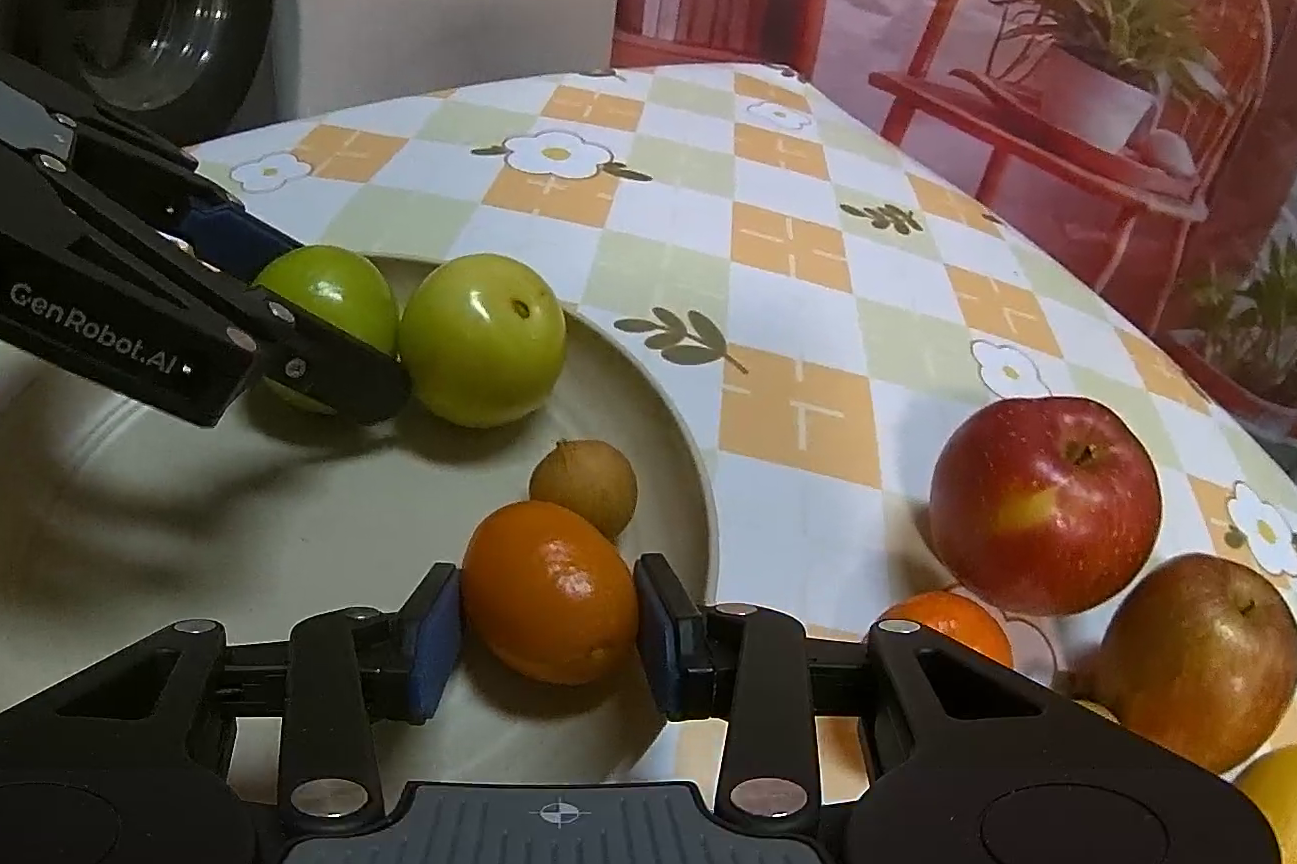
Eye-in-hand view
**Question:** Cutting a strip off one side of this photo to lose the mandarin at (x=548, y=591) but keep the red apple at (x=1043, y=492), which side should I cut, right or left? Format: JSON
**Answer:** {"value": "left"}

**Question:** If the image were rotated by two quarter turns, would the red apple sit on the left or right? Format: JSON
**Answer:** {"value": "left"}

